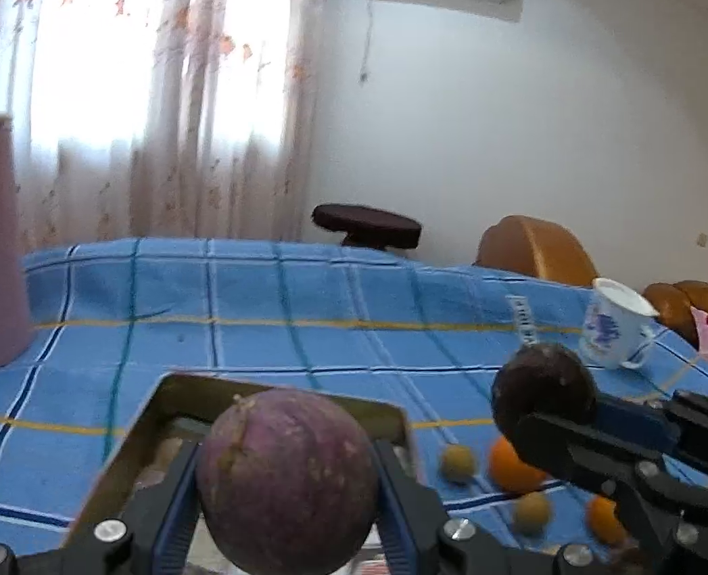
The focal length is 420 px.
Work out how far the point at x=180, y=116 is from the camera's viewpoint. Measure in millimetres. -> Close to 1250 millimetres.
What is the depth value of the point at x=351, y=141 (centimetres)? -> Estimated at 254.7 centimetres.
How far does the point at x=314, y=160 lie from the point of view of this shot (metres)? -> It's 2.607 metres away.
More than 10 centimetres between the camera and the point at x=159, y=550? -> Nope
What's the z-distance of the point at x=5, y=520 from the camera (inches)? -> Looks like 5.1 inches.
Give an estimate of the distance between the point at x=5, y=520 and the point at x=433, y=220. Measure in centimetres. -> About 260.4 centimetres, straight-line.
